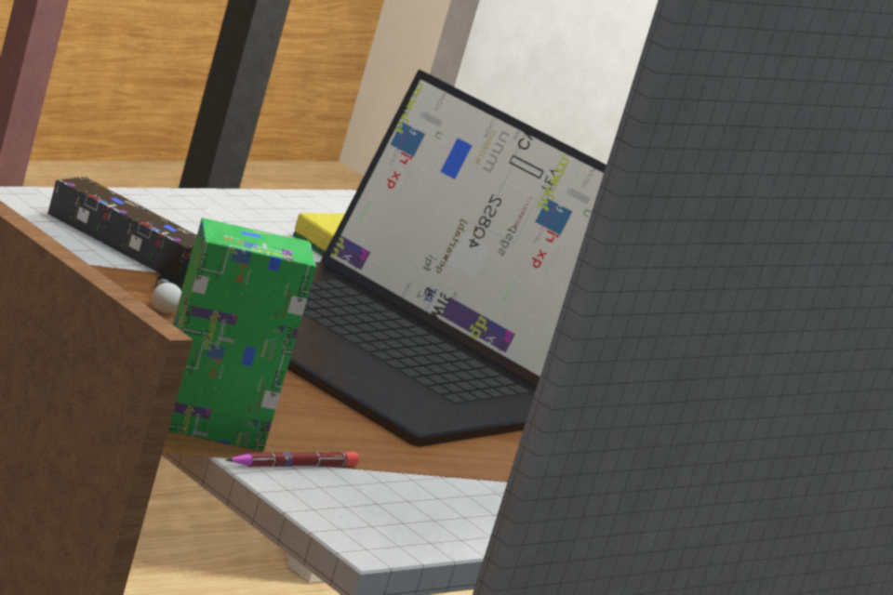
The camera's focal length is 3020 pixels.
Measured in 3D, the distance from the spot at (463, 244) to the spot at (229, 443) is 1.6 ft.
Seen from the camera, the box at (238, 330) lies at a depth of 8.3 ft.
From where the picture was taken, the marker at (297, 459) is about 8.3 ft away.
distance from the bulb at (166, 297) to the laptop at (446, 271) is roughly 1.0 ft
The photo places the bulb at (166, 297) at a depth of 9.2 ft.
